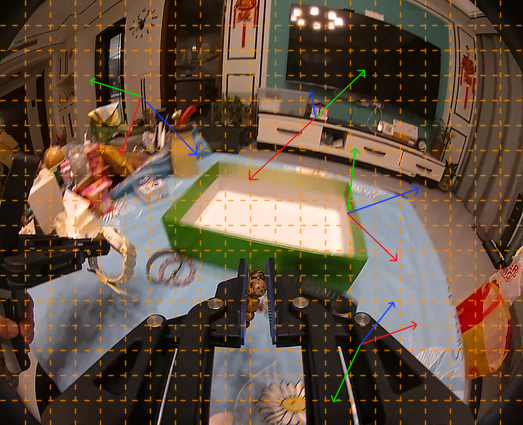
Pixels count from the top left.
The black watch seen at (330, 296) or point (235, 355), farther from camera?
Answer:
the black watch seen at (330, 296)
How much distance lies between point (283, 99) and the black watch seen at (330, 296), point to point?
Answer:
roughly 178.8 cm
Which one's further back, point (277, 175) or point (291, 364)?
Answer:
point (277, 175)
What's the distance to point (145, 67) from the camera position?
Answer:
roughly 187.6 cm
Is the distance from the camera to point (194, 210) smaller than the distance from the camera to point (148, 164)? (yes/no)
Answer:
yes
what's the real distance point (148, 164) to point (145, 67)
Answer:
roughly 267.7 cm
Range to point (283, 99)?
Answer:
roughly 160.0 cm
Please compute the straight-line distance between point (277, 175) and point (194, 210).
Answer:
roughly 17.4 cm
